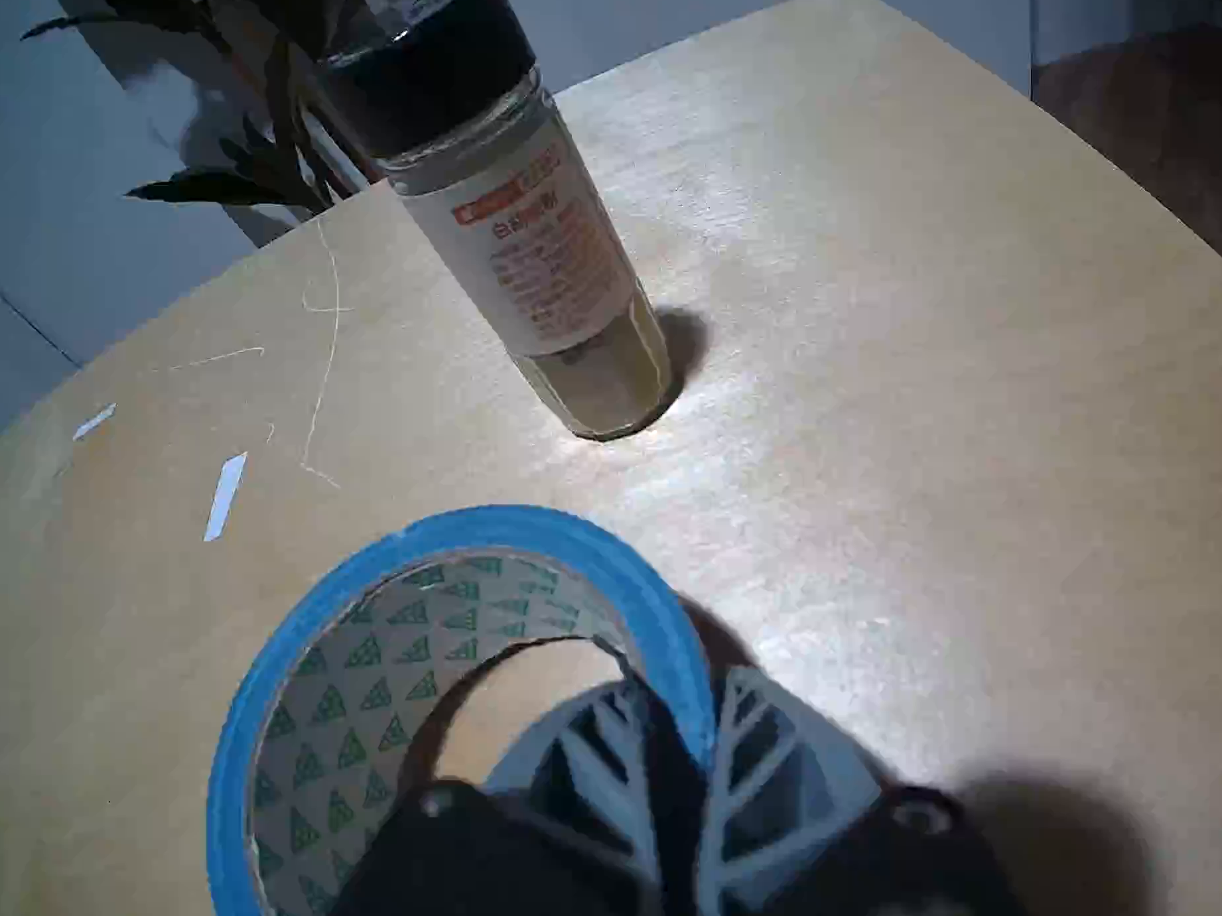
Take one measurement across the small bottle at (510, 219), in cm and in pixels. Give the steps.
True size ~ 3.8 cm
Endpoints: (440, 256), (589, 179)
Size in the image = sqrt((589 - 440)**2 + (256 - 179)**2) = 168 px
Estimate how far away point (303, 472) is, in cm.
24.2
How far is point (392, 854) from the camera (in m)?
0.07
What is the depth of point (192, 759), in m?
0.18
